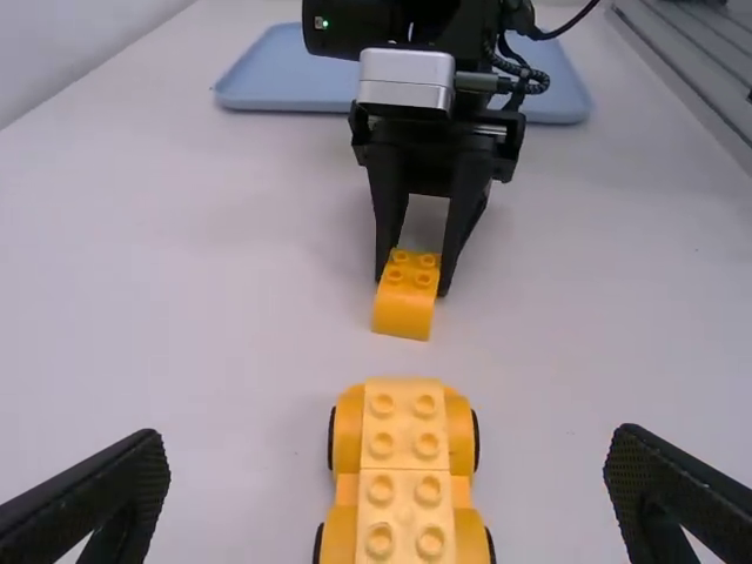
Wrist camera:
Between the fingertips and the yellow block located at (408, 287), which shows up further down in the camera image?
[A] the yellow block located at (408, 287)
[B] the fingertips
B
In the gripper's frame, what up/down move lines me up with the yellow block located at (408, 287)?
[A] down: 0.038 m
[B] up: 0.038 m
A
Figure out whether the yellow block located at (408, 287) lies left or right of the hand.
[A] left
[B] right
B
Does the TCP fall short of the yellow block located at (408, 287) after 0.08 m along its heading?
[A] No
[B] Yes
B
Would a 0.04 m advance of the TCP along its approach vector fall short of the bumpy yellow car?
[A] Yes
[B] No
A
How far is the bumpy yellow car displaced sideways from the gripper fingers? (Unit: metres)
right: 0.006 m
